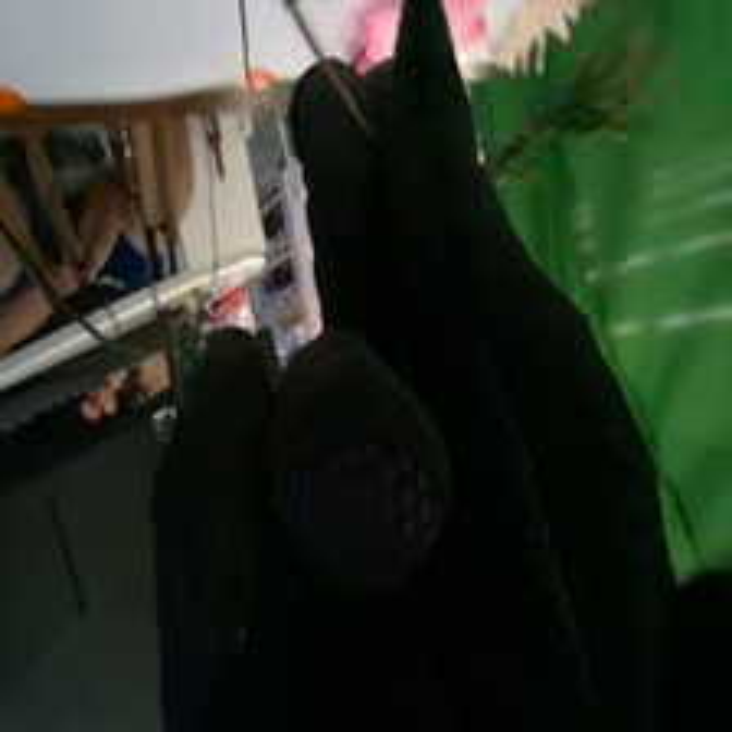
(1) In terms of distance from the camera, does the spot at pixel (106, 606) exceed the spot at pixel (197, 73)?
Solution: Yes.
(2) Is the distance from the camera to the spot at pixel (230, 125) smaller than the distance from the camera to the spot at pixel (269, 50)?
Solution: No.
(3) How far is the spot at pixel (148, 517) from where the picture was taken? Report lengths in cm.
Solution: 67.4
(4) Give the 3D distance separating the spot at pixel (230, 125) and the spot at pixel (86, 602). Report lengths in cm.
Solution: 178.1
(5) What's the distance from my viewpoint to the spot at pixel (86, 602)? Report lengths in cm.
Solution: 59.9
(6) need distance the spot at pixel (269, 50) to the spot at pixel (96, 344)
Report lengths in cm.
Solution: 58.1
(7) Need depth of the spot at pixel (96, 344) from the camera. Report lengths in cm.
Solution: 60.1
